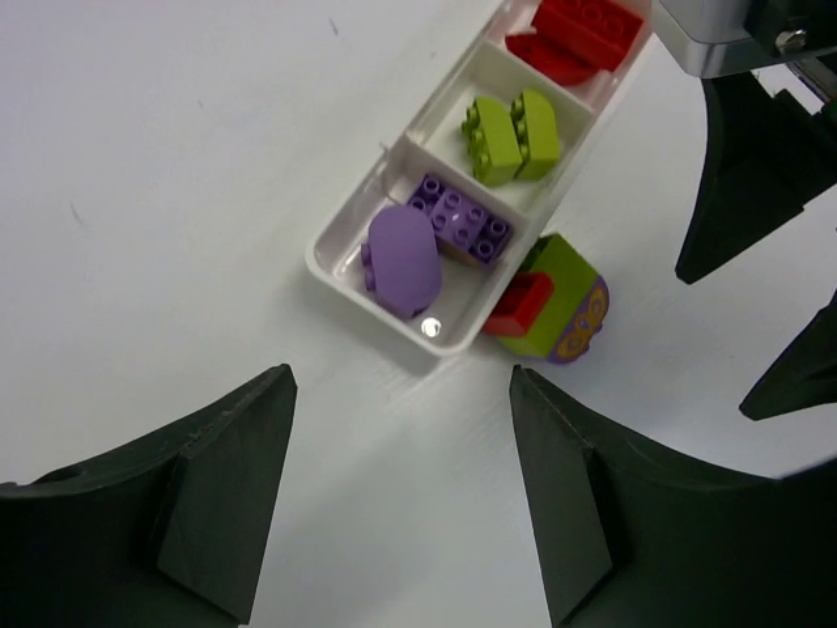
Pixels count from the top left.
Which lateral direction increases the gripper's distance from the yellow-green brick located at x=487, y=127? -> left
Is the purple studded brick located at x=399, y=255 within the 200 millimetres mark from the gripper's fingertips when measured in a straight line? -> Yes
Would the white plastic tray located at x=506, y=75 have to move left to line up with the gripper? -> Yes
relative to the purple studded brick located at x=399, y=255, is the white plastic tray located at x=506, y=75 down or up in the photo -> up
